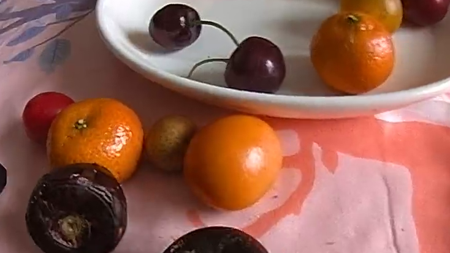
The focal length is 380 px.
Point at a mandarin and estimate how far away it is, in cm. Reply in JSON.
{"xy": [95, 138], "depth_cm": 14.9}
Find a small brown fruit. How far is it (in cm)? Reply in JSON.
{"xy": [169, 141], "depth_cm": 15.6}
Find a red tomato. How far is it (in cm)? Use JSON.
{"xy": [42, 112], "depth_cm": 17.5}
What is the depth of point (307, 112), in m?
0.146
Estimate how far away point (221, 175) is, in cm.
13.9
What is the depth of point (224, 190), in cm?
14.0
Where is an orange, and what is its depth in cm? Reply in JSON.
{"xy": [233, 161], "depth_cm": 13.8}
